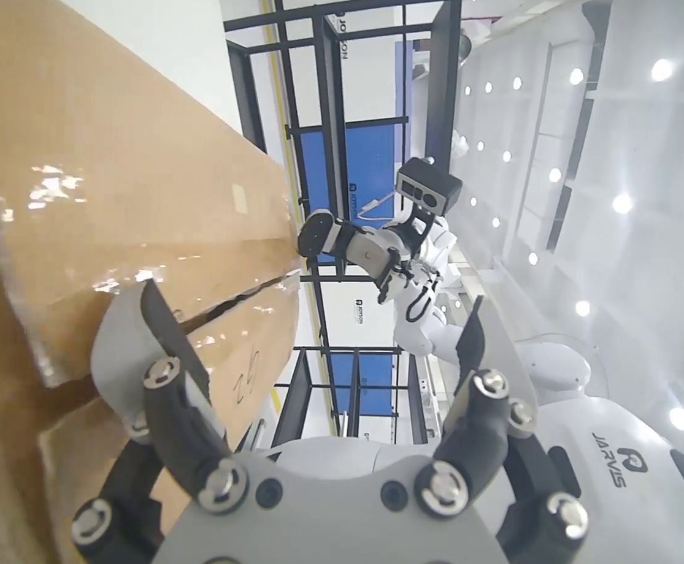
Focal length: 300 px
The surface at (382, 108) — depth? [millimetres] About 2604 mm
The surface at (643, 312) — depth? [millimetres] About 3365 mm
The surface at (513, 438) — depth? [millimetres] About 76 mm
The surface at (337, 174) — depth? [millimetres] About 975 mm
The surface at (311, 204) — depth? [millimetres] About 3034 mm
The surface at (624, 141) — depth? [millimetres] About 3484 mm
